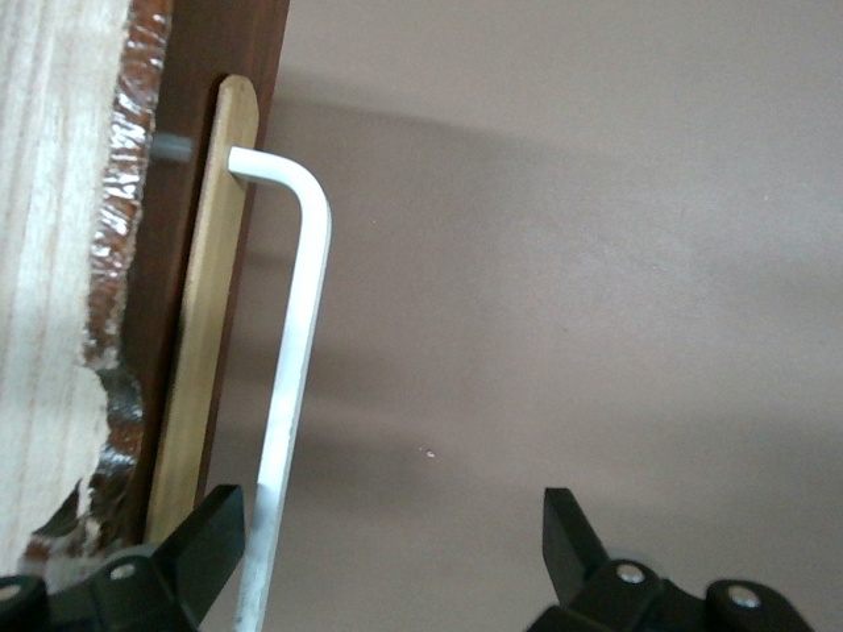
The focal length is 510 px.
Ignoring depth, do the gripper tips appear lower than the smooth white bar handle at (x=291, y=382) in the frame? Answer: Yes.
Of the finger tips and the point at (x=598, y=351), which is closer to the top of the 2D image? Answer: The point at (x=598, y=351).
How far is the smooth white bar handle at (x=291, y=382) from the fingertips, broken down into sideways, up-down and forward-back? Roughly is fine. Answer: 26 mm to the left; 48 mm up; 23 mm back.
